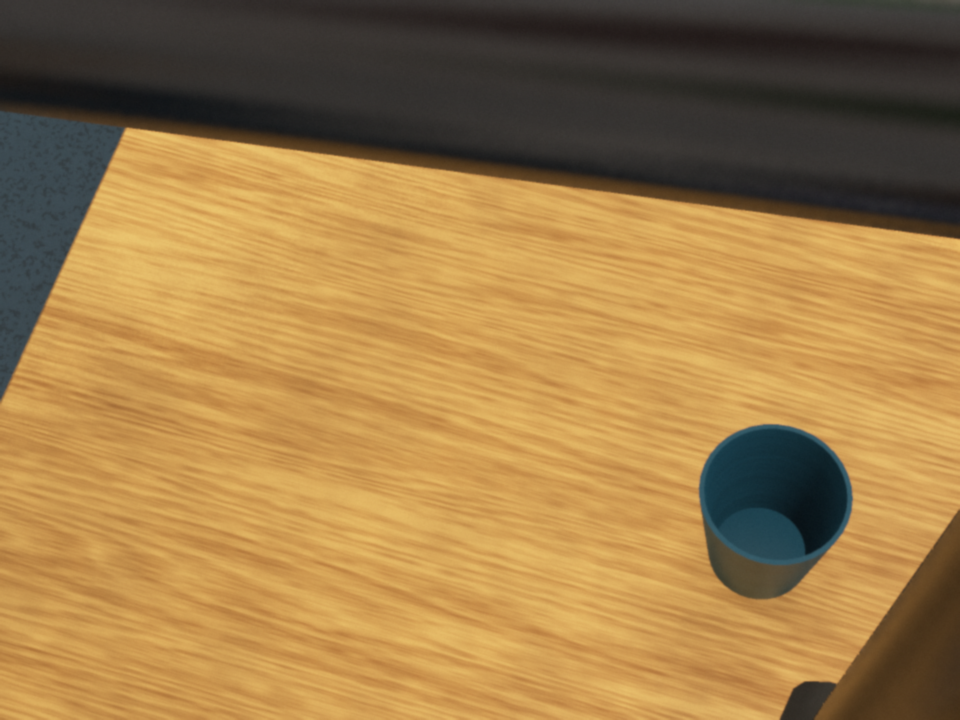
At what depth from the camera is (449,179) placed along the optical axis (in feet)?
4.567

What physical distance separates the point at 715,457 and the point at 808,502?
8.0 centimetres

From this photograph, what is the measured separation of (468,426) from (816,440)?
227 millimetres

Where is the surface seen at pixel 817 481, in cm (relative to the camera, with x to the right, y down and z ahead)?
(19.8, 7.1, 122.5)

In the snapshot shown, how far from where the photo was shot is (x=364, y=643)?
1.244 meters

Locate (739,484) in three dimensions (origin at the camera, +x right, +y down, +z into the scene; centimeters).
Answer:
(15.5, 7.5, 125.1)

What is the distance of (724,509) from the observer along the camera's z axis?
49.70 inches

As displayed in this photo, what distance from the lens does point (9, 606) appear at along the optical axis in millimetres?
1257

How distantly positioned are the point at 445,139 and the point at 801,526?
0.732 meters

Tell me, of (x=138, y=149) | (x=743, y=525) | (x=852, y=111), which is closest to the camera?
(x=852, y=111)

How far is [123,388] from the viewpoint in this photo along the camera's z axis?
1323 mm

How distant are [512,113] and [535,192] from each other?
0.826 m

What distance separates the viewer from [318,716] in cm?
122.4

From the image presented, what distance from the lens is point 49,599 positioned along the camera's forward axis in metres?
1.259

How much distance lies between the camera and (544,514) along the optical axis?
1281 mm

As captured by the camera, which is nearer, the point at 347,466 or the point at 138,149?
the point at 347,466

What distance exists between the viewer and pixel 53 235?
2.165 metres

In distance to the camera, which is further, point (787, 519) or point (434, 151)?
point (787, 519)

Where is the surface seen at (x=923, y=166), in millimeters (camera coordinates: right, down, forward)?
(108, -47, 508)

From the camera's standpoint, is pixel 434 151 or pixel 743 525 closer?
pixel 434 151

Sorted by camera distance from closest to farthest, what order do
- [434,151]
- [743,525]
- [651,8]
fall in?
[651,8] < [434,151] < [743,525]

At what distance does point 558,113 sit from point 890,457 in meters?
0.787

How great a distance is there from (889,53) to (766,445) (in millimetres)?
724
